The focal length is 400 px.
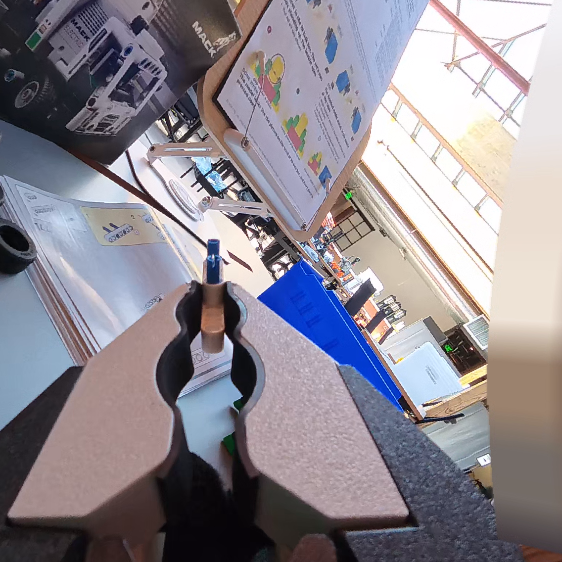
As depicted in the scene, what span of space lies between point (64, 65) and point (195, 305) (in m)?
0.278

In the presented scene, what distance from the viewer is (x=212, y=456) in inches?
10.48

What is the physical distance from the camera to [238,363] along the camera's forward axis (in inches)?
4.16

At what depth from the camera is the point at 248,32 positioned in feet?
1.494

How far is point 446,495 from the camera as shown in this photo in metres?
0.069

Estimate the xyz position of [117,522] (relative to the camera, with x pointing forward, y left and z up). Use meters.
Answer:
(0.057, 0.026, -0.039)

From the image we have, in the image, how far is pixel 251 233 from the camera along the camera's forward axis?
4.833 m

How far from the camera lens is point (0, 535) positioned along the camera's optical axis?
0.050 metres

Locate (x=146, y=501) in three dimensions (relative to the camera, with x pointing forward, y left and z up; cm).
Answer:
(6.1, 2.3, -3.7)

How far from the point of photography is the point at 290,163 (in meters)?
0.581

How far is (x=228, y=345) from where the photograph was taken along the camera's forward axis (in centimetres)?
35.0

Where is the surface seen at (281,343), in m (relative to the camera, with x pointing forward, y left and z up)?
(0.105, 0.000, -0.017)

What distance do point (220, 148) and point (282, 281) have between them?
251 mm

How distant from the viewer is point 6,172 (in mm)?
255

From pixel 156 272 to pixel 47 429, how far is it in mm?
271
